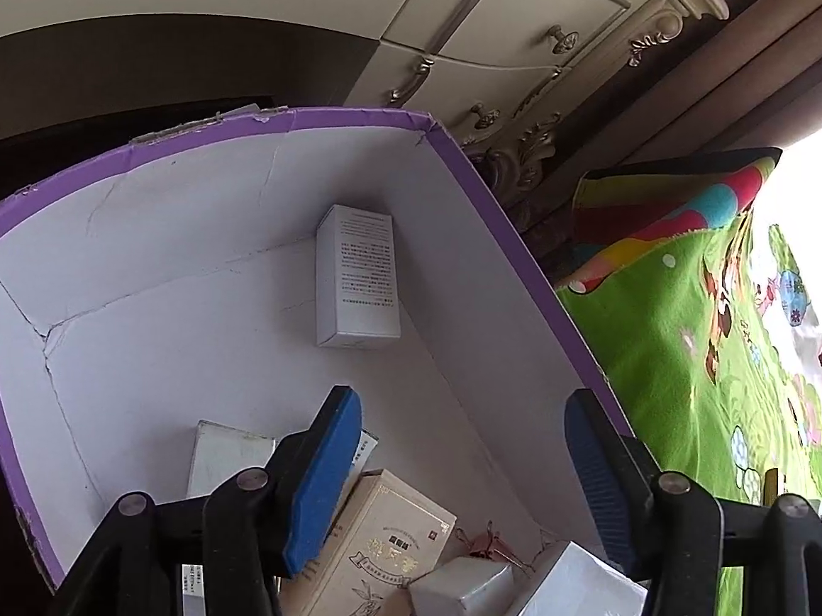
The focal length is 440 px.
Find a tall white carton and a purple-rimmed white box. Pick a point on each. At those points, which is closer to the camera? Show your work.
Tall white carton: pixel (359, 276), depth ~ 25.2 cm
Purple-rimmed white box: pixel (199, 138), depth ~ 14.9 cm
Compare the depths: 14.9 < 25.2
Closer to the camera: purple-rimmed white box
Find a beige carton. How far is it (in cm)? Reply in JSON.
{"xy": [373, 560], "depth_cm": 17.1}
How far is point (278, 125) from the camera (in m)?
0.176
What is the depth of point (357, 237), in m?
0.262
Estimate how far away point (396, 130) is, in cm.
22.6
